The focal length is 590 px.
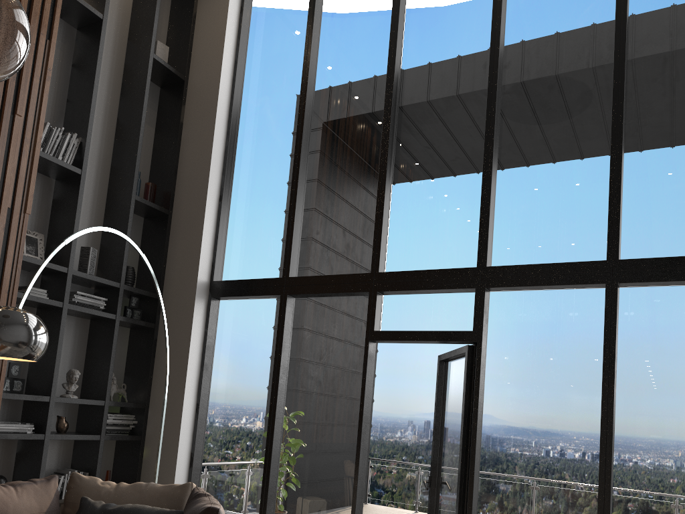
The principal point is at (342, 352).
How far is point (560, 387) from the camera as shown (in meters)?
3.93

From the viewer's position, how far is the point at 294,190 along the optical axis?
513 cm

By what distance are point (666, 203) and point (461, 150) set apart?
1507mm

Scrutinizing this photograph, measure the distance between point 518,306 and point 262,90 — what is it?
10.9 ft

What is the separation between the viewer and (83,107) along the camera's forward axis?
4.85m

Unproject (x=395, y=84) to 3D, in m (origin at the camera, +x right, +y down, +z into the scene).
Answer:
(0.43, -2.19, 4.79)

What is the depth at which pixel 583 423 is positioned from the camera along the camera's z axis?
3.82 metres

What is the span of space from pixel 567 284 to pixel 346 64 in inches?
112

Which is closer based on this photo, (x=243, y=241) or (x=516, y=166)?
(x=516, y=166)

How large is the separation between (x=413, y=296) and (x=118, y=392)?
281 cm

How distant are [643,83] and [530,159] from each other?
836mm

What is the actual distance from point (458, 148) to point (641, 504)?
9.29ft

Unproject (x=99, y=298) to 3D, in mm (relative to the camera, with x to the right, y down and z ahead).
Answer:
(-2069, -461, 4982)

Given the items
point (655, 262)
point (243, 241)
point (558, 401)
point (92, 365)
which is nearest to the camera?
point (655, 262)

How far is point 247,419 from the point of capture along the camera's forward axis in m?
5.17

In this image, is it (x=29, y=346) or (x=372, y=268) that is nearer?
(x=29, y=346)

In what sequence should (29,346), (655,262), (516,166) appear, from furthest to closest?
1. (516,166)
2. (655,262)
3. (29,346)

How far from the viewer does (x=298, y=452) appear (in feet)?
15.9

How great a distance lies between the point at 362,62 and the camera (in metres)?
5.09

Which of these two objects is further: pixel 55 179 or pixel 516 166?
pixel 55 179

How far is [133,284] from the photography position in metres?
5.38

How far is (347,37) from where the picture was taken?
5.20 m

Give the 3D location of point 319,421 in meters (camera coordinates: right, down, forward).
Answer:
(-0.19, 0.57, 4.80)
